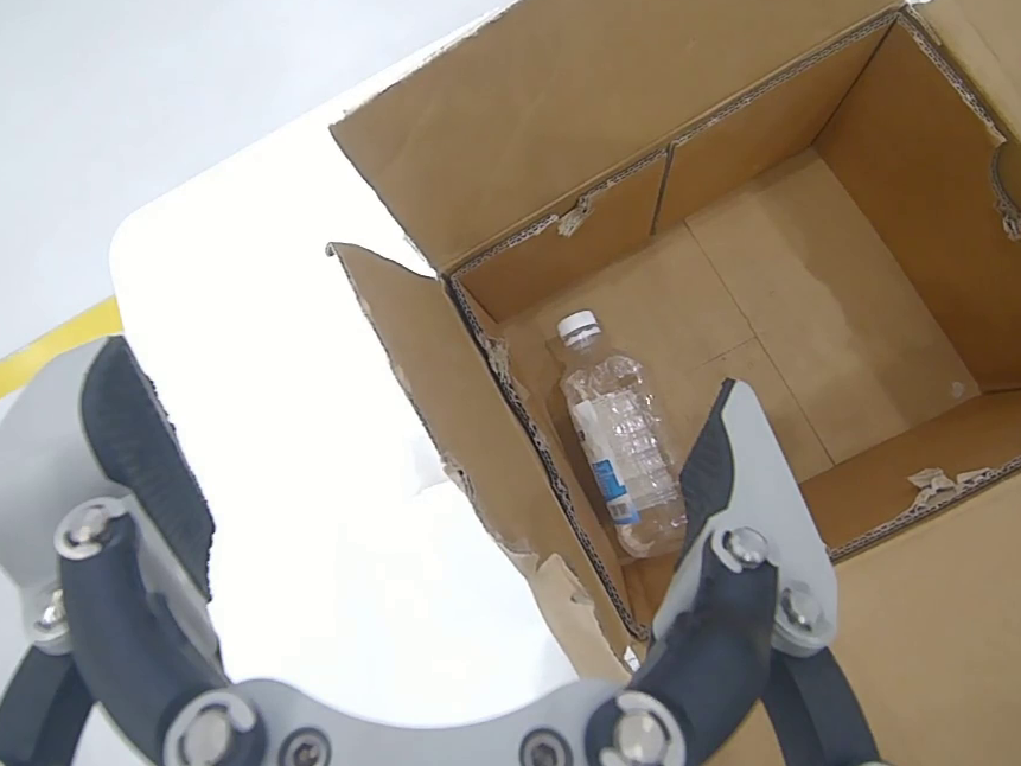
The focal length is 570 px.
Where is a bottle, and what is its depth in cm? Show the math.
Position in the image: (612, 406)
Edge pixels: (579, 312), (666, 553)
Size in the image = sqrt((666 - 579)^2 + (553 - 312)^2) = 256 px
Real size ≈ 18.5 cm
Distance = focal length * real size / size in the image = 570 * 18.5 / 256 = 41.2 cm
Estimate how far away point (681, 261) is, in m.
0.462
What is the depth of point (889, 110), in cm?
34.9
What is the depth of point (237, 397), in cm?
55.7
